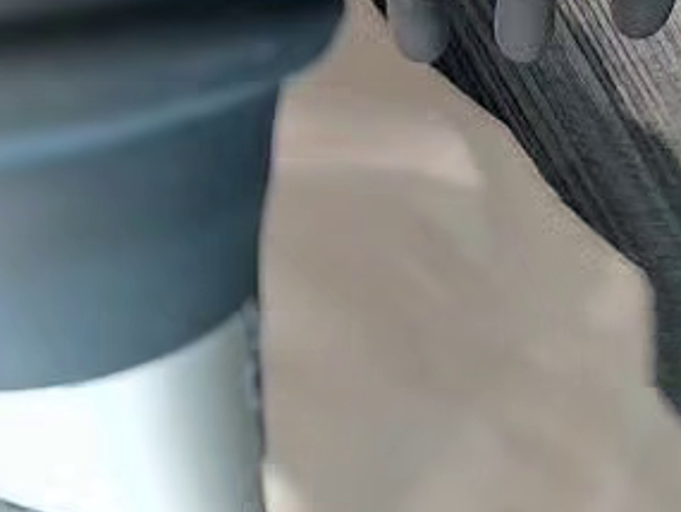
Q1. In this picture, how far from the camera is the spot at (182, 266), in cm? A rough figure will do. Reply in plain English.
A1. Relative to the camera, the spot at (182, 266) sits at a depth of 7 cm.

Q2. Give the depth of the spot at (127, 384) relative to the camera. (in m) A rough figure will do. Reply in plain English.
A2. From the viewpoint of this photo, the spot at (127, 384) is 0.07 m away.

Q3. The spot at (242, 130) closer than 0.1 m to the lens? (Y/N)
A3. Y

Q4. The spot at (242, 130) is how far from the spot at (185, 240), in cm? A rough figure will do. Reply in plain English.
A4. Going straight from the spot at (185, 240) to the spot at (242, 130) covers 1 cm.

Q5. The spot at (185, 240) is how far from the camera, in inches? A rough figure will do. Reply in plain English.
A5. Measured from the camera, the spot at (185, 240) is 3 in away.

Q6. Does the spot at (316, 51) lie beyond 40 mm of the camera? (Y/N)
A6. Y

